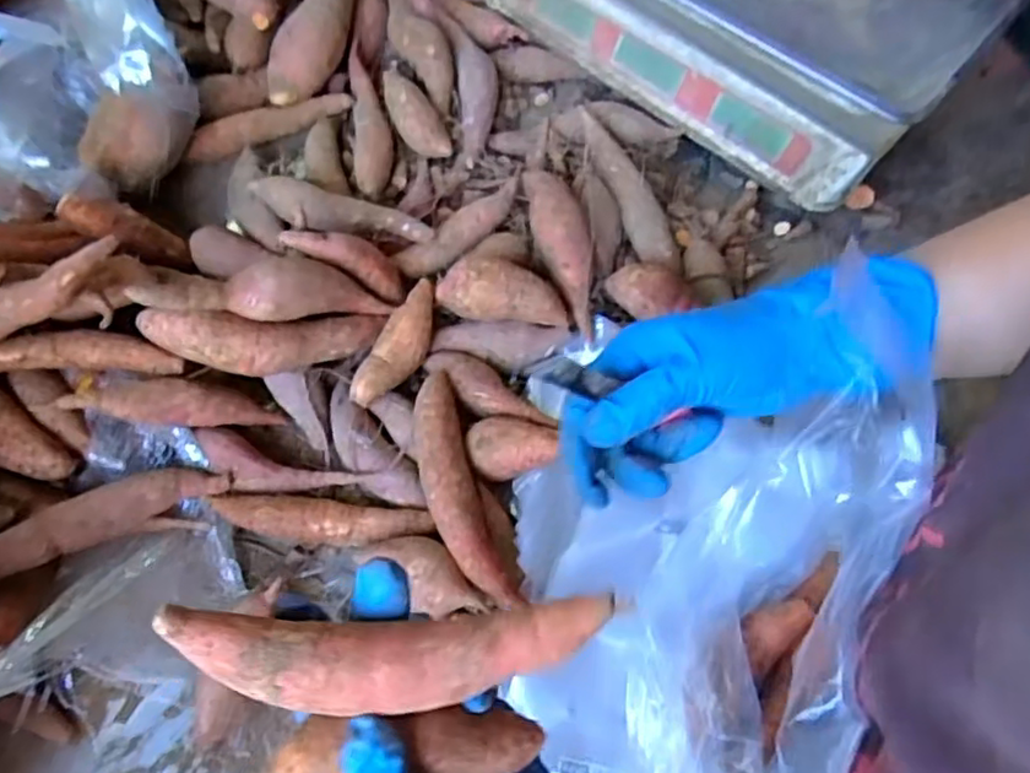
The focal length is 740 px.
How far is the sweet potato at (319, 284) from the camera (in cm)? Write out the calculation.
Edge pixels: (225, 307), (392, 307)
True size: about 10.6 cm
Apparent size = 392 - 225 = 167 px
Distance = focal length * true size / apparent size = 740 * 10.6 / 167 = 47.0 cm
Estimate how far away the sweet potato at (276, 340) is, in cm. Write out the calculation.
Edge pixels: (136, 323), (381, 331)
True size: about 15.5 cm
Apparent size = sqrt((381 - 136)^2 + (331 - 323)^2) = 245 px
Distance = focal length * true size / apparent size = 740 * 15.5 / 245 = 46.8 cm
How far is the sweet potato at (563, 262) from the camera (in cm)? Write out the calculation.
Edge pixels: (549, 172), (585, 336)
True size: about 11.2 cm
Apparent size = sqrt((585 - 549)^2 + (336 - 172)^2) = 168 px
Distance = focal length * true size / apparent size = 740 * 11.2 / 168 = 49.3 cm
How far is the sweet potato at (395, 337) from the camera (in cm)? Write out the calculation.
Edge pixels: (433, 285), (359, 406)
True size: about 9.3 cm
Apparent size = sqrt((433 - 359)^2 + (406 - 285)^2) = 142 px
Distance = focal length * true size / apparent size = 740 * 9.3 / 142 = 48.5 cm
